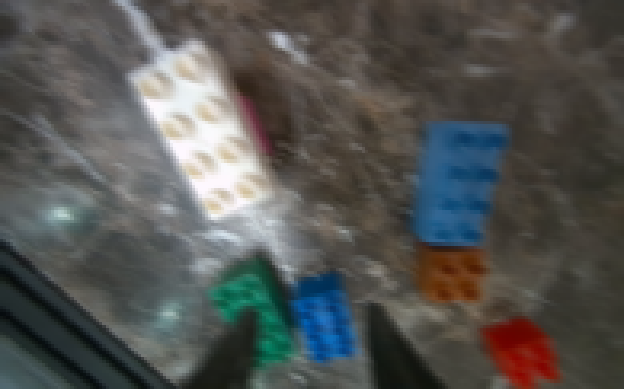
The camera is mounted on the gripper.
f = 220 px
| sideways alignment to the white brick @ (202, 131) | 5 centimetres left |
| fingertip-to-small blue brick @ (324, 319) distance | 5 centimetres |
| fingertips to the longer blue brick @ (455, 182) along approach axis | 4 centimetres |
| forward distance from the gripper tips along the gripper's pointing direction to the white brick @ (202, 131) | 3 centimetres |
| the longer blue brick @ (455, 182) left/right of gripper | right |
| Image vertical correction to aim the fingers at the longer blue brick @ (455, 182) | up |
